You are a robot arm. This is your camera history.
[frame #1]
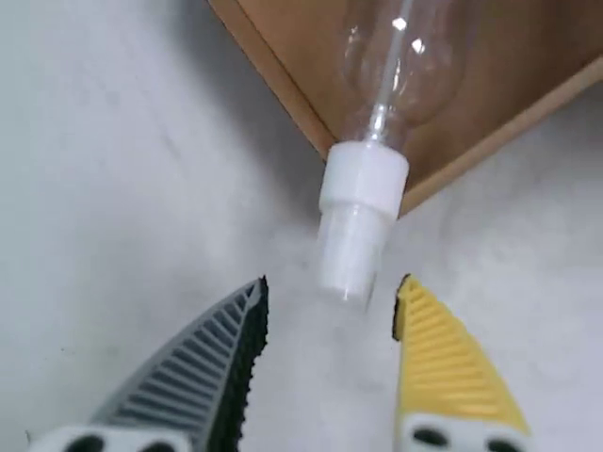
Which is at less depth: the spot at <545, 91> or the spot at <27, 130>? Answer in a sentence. In the depth comparison of the spot at <545, 91> and the spot at <27, 130>, the closer one is the spot at <545, 91>.
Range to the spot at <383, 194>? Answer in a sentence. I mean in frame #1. The spot at <383, 194> appears at a camera distance of 4.7 inches.
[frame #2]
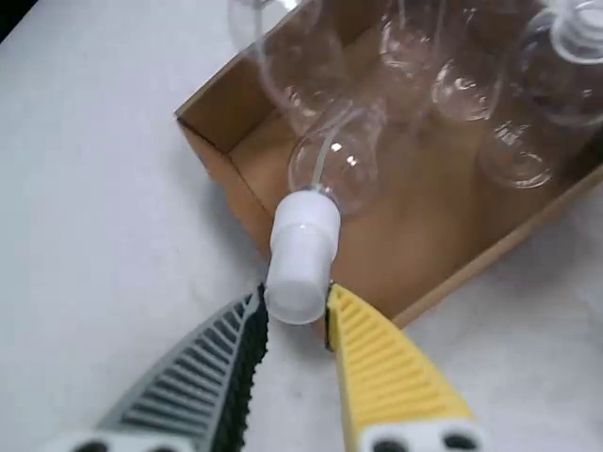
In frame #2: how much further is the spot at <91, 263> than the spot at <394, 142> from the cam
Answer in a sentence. From the camera, the spot at <91, 263> is more distant than the spot at <394, 142> by 1.4 inches.
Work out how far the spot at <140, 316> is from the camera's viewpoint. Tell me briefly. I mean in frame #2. The camera depth at the spot at <140, 316> is 9.5 inches.
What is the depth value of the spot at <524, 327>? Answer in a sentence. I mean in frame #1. Looking through the camera, the spot at <524, 327> is about 6.5 inches away.
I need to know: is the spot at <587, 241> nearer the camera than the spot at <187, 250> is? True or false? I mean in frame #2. true
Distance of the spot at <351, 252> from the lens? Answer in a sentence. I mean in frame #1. The distance between the lens and the spot at <351, 252> is 4.7 inches.
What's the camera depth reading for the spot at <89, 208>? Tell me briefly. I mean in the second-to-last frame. The spot at <89, 208> is at a depth of 7.8 inches.
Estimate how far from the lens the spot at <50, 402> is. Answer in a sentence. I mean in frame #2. The distance between the lens and the spot at <50, 402> is 9.8 inches.
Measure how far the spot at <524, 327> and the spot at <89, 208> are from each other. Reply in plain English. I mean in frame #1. Straight-line distance, the spot at <524, 327> to the spot at <89, 208>: 7.6 inches.
